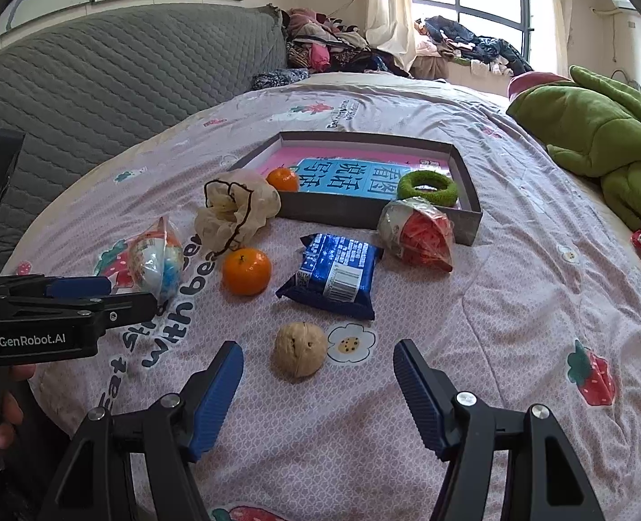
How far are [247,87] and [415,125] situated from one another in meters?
1.042

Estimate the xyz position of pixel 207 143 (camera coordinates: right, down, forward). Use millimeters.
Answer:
(-241, -252, 515)

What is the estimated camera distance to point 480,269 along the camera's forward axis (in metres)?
0.213

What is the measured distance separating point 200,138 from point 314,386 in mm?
605

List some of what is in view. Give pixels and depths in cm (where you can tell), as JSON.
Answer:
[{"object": "green blanket", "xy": [613, 147]}, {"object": "green ring", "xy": [428, 188]}, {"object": "blue snack packet", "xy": [336, 273], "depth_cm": 18.5}, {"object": "shallow grey box", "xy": [368, 217], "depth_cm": 25.9}, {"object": "cream mesh pouch", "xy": [234, 210]}, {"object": "grey quilted headboard", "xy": [99, 94]}]

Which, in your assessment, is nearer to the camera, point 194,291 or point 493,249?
point 194,291

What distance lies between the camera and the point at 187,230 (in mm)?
287

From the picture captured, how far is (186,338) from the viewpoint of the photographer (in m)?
0.184

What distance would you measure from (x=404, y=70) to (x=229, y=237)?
2.389 m

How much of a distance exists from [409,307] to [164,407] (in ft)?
0.548

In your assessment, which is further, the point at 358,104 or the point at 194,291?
the point at 358,104

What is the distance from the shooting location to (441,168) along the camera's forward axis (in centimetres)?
36.4

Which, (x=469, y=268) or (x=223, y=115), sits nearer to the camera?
(x=469, y=268)

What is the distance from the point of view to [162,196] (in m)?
0.360

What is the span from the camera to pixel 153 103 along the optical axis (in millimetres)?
697

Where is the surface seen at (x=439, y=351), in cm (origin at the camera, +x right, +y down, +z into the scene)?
(7.8, 5.9, 16.2)

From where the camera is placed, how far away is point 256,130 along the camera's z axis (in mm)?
545

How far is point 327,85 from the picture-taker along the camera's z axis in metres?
0.853
